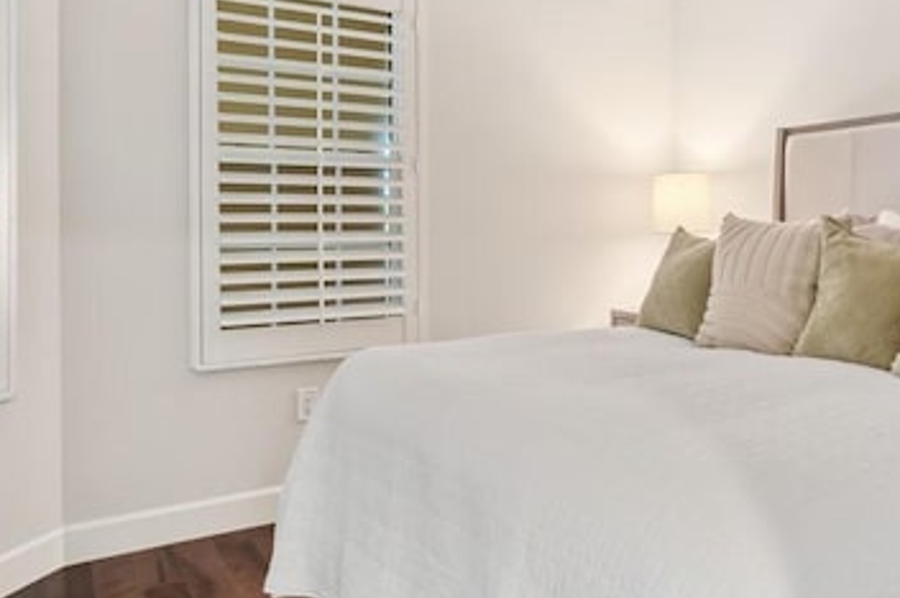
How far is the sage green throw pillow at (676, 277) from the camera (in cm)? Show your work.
Opposite edges: (700, 235), (664, 333)
True size ~ 33.7 cm
Size in pixels = sqrt((700 - 664)**2 + (333 - 235)**2) = 104 px
Focal length ~ 770 px
Depth = focal length * true size / size in pixels = 770 * 33.7 / 104 = 249.5 cm
